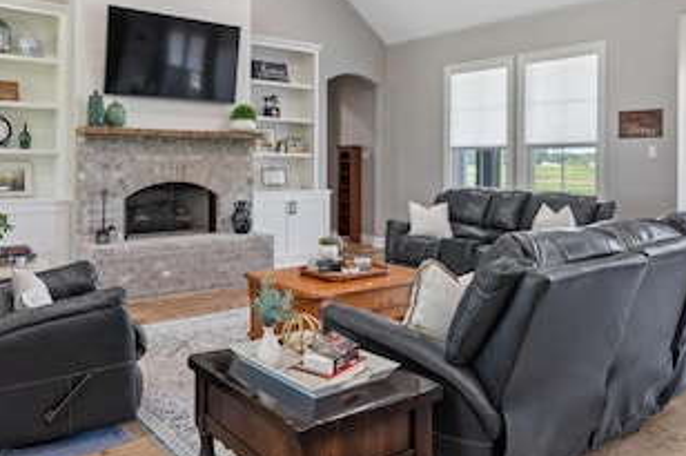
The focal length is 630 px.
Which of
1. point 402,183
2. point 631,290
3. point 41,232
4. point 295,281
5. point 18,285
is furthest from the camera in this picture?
point 402,183

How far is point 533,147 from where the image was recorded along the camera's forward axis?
24.2 feet

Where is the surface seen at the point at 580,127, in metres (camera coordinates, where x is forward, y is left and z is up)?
(6.94, -2.50, 1.11)

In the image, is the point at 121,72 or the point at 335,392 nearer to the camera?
the point at 335,392

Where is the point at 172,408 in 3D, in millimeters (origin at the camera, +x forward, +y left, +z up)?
(3052, 826, -846)

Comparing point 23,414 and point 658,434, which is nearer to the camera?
point 23,414

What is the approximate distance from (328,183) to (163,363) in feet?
18.4

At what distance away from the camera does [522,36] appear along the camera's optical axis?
286 inches

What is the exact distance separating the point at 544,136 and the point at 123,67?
4.62m

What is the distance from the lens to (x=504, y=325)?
2059 millimetres

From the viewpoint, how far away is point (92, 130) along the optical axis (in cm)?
523

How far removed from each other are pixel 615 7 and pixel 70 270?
19.1 ft

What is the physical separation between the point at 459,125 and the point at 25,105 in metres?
5.06

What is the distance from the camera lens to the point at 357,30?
330 inches

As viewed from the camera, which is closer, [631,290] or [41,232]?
[631,290]

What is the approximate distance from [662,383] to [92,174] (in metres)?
4.49

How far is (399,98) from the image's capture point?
8640 millimetres

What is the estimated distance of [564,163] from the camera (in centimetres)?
717

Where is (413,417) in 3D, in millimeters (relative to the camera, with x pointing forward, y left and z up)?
(2025, -201, -564)

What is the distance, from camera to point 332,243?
175 inches

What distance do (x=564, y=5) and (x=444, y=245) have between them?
308cm

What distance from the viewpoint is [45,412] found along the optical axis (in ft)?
8.37

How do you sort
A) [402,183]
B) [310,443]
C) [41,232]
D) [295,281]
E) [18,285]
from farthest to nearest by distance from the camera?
[402,183] > [41,232] > [295,281] > [18,285] > [310,443]
